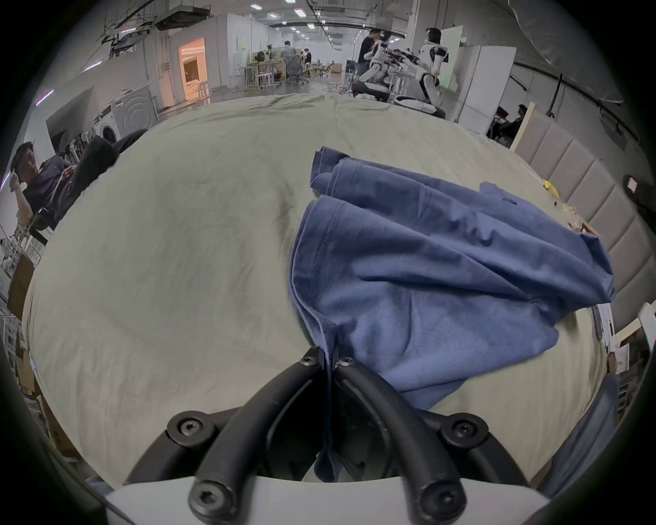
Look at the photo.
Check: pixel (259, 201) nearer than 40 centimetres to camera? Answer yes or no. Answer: Yes
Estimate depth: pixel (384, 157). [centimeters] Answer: The camera sees pixel (384, 157) at a depth of 31.7 centimetres.
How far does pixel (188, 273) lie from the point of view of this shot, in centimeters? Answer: Relative to the camera, pixel (188, 273) sits at a depth of 16.4 centimetres.
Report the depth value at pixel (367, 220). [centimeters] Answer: Pixel (367, 220) is at a depth of 15.1 centimetres.
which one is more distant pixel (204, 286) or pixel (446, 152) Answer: Of the pair pixel (204, 286) and pixel (446, 152), the one farther out is pixel (446, 152).
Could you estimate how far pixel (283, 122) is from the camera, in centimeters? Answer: The camera is separated from pixel (283, 122) by 40.3 centimetres.
